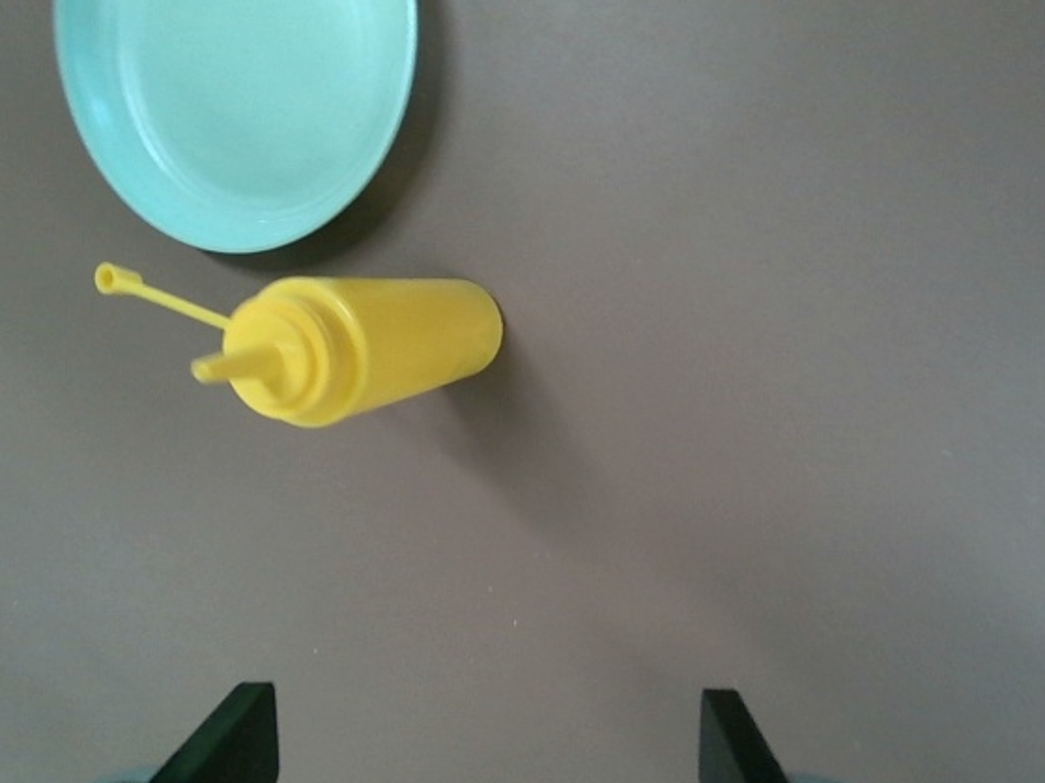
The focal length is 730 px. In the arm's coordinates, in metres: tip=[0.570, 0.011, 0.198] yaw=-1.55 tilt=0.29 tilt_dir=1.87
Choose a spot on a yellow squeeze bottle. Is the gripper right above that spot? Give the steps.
Yellow squeeze bottle: pixel (320, 352)
Going straight down, the gripper lands at: (630, 487)
Error right in the picture ≈ -0.070 m
Error up in the picture ≈ 0.074 m
Picture right, in the arm's axes = (cos(yaw), sin(yaw)) = (cos(-1.55), sin(-1.55)) = (0.021, -1.000)
Picture up, in the arm's axes = (-sin(yaw), cos(yaw)) = (1.000, 0.021)
Move = error right · picture right + error up · picture up = -0.070 · (0.021, -1.000) + 0.074 · (1.000, 0.021) = (0.073, 0.072) m
Goal = tip + move = (0.570, 0.011) + (0.073, 0.072) = (0.643, 0.083) m
Length of the move = √(0.073² + 0.072²) = 0.103 m
Lined up (within 0.02 m)? 0.103 ≥ 0.02, so no
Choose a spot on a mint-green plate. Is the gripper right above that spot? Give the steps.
Mint-green plate: pixel (236, 111)
Going straight down, the gripper lands at: (630, 487)
Error right in the picture ≈ -0.202 m
Error up in the picture ≈ 0.185 m
Picture right, in the arm's axes = (cos(yaw), sin(yaw)) = (cos(-1.55), sin(-1.55)) = (0.021, -1.000)
Picture up, in the arm's axes = (-sin(yaw), cos(yaw)) = (1.000, 0.021)
Move = error right · picture right + error up · picture up = -0.202 · (0.021, -1.000) + 0.185 · (1.000, 0.021) = (0.181, 0.206) m
Goal = tip + move = (0.570, 0.011) + (0.181, 0.206) = (0.751, 0.217) m
Length of the move = √(0.181² + 0.206²) = 0.274 m
Lined up (within 0.02 m)? 0.274 ≥ 0.02, so no
